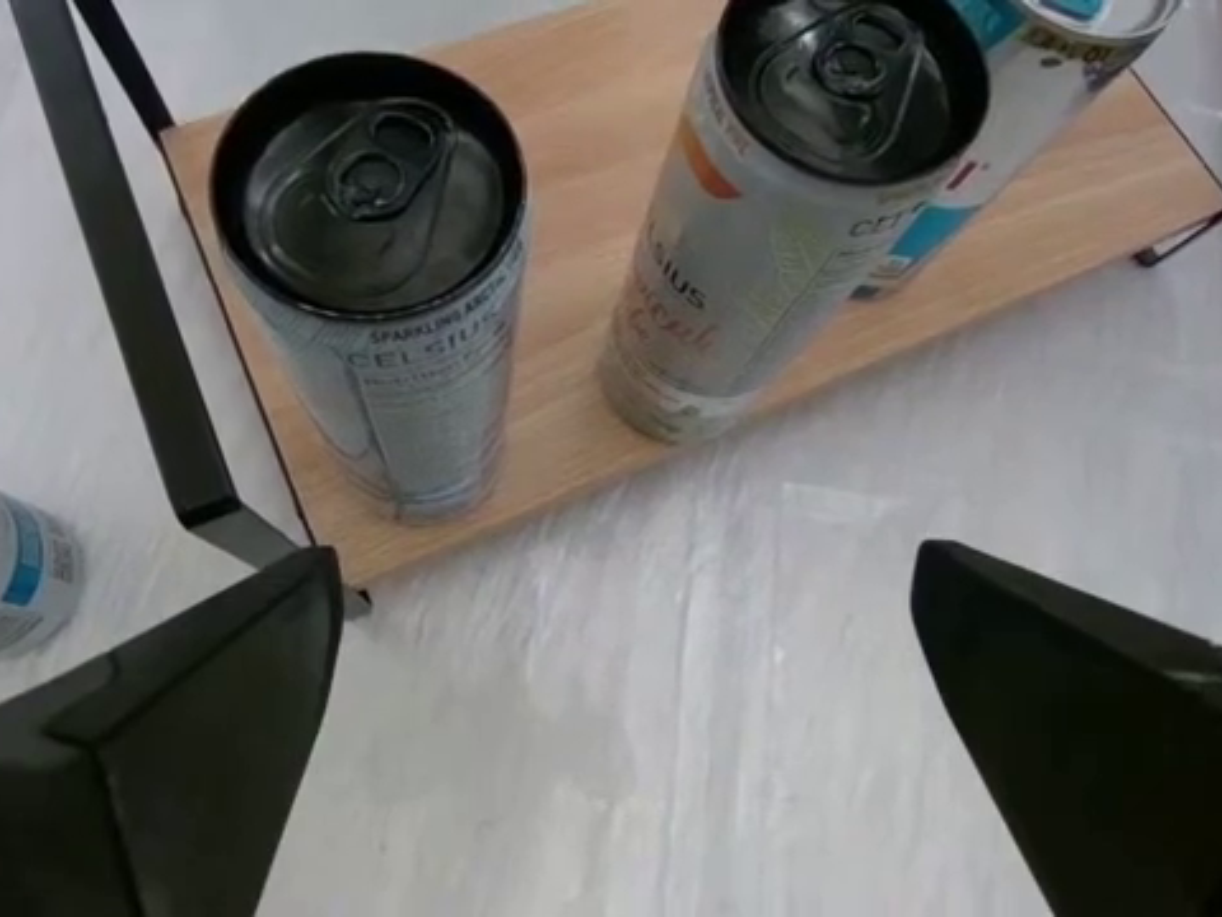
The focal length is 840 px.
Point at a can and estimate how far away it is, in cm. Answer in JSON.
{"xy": [838, 87], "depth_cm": 15.8}
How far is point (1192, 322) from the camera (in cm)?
38.2
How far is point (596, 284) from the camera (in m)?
0.309
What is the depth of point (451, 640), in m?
0.313
